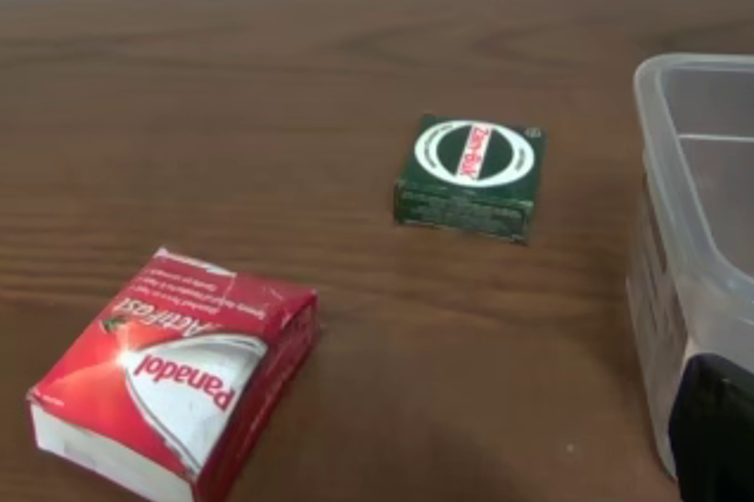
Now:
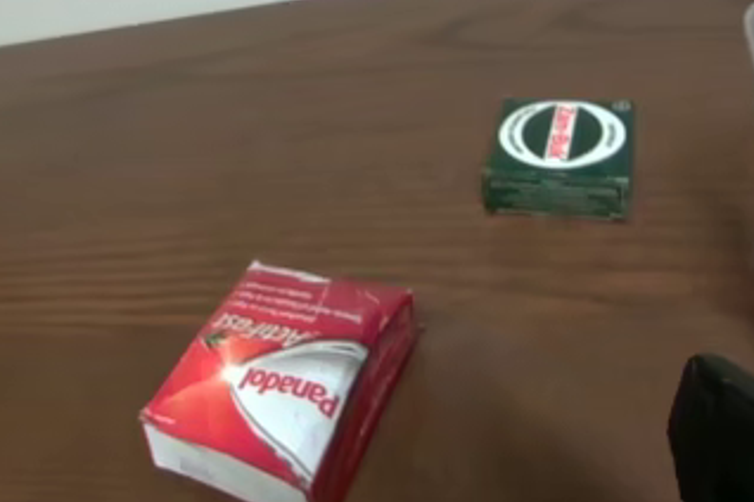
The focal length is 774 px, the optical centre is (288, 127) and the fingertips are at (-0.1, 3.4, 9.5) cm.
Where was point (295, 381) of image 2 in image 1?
[192, 372]
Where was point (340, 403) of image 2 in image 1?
[235, 397]
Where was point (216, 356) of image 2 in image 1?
[114, 340]
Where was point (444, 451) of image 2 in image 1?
[332, 451]
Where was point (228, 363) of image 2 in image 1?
[125, 348]
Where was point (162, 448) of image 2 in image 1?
[47, 430]
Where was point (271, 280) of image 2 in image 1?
[177, 269]
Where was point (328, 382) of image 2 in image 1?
[225, 375]
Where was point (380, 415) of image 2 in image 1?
[272, 412]
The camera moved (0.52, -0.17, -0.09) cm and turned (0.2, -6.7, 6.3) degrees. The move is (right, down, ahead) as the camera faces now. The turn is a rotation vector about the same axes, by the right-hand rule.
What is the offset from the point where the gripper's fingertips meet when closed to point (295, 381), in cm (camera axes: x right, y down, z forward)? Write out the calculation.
Match in image 1: (192, 372)
Lens distortion: small
Without the rotation = (192, 372) rotated by (-0.2, 6.7, -6.3) degrees = (310, 378)
Shift in x = 310 - 295 = 15 px
Pixels from centre = 310 - 288 = 22 px
Depth = (focal length * move right - pixels from centre * move ahead) / shift = (774 * 0.52 - 22 * (-0.09)) / 15 = (402.48 - (-1.98)) / 15 = 404.46 / 15 = 27.0 cm
Right of the camera = (x - centre x) * depth / focal length = (295 - 288) * 27.0 / 774 = 0.2 cm
Down from the camera = (y - centre y) * depth / focal length = (381 - 127) * 27.0 / 774 = 8.9 cm
From the fingertips = (right, down, depth) - fingertips = (0.2, 8.9, 27.0) - (-0.1, 3.4, 9.5) = (0.3, 5.5, 17.5) cm
Would the fingertips close on that exact spot? no
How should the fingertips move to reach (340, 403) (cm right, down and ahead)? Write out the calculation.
Match in image 1: (235, 397)
Lens distortion: small
Without the rotation = (235, 397) rotated by (-0.2, 6.7, -6.3) degrees = (356, 400)
Shift in x = 356 - 340 = 16 px
Pixels from centre = 356 - 288 = 68 px
Depth = (focal length * move right - pixels from centre * move ahead) / shift = (774 * 0.52 - 68 * (-0.09)) / 16 = (402.48 - (-6.12)) / 16 = 408.6 / 16 = 25.5 cm
Right of the camera = (x - centre x) * depth / focal length = (340 - 288) * 25.5 / 774 = 1.7 cm
Down from the camera = (y - centre y) * depth / focal length = (403 - 127) * 25.5 / 774 = 9.1 cm
From the fingertips = (right, down, depth) - fingertips = (1.7, 9.1, 25.5) - (-0.1, 3.4, 9.5) = (1.8, 5.7, 16.0) cm
Would the fingertips close on that exact spot? no
